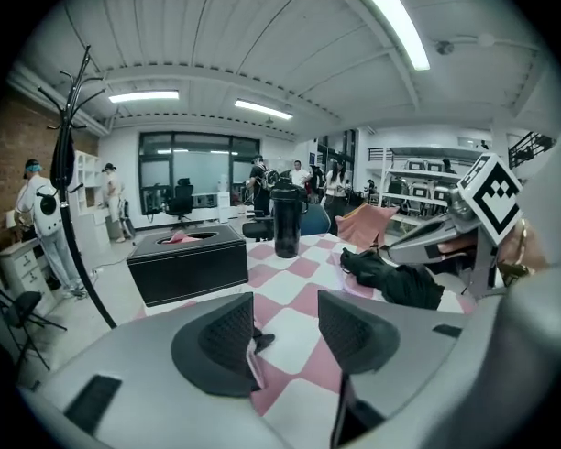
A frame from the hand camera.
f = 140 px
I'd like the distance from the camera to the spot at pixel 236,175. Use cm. About 397.5 cm.
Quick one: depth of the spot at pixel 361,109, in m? About 2.224 m.
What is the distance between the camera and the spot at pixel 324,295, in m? About 0.100 m.
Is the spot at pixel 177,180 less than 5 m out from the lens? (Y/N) Y.
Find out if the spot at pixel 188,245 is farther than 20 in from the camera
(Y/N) N.
